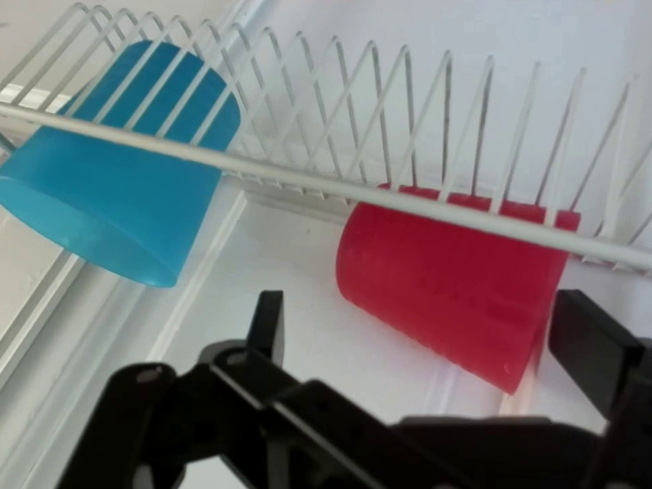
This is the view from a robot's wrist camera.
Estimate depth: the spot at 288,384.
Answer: 0.100 metres
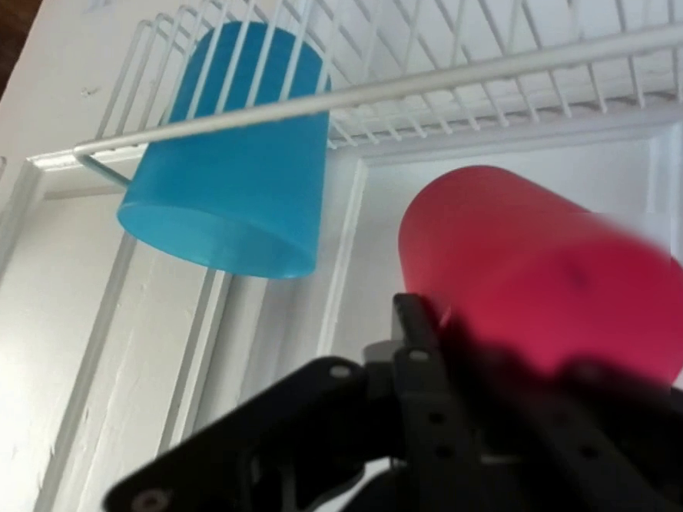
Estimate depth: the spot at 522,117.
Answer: 0.255 metres
